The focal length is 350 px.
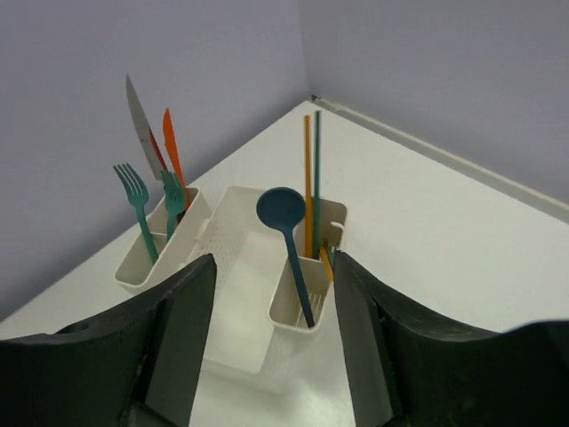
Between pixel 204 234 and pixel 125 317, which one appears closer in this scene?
pixel 125 317

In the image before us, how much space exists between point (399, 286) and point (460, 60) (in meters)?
0.283

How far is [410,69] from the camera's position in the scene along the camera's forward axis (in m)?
0.484

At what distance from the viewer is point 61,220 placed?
1.637 feet

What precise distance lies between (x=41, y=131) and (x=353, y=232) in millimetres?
410

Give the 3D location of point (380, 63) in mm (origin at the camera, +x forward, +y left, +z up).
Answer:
(517, -139, 226)

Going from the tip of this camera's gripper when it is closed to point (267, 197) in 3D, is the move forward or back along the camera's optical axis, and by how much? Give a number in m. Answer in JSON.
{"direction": "forward", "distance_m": 0.128}

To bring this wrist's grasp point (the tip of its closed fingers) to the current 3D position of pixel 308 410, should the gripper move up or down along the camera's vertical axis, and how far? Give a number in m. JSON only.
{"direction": "down", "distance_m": 0.175}

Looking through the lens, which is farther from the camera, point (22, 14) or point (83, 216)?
point (83, 216)

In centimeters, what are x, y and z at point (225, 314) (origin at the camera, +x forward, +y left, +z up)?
(42.4, 7.3, -11.9)

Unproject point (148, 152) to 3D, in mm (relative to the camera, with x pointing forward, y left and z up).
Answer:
(358, 140, 65)

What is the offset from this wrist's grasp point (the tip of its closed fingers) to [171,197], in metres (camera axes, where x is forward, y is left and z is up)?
(0.225, 0.117, 0.039)

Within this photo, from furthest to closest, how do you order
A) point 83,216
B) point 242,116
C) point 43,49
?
point 242,116 > point 83,216 > point 43,49

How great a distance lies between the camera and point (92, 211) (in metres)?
0.525

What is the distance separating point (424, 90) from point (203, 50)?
1.060 feet

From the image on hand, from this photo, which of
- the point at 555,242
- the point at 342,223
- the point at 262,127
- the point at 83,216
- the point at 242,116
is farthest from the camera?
the point at 262,127

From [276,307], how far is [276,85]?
1.545ft

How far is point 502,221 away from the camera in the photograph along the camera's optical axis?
441mm

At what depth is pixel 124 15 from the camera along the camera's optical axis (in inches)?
16.49

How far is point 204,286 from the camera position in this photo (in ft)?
0.427

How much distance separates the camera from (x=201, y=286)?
124 millimetres

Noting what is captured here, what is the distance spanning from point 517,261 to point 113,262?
532 mm

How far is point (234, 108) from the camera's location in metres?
0.605

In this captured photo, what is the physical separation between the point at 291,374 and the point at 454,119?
0.396 m

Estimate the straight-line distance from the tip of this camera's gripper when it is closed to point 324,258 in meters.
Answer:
0.162

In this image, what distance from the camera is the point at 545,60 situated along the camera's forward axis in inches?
14.01

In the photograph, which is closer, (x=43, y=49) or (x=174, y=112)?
(x=43, y=49)
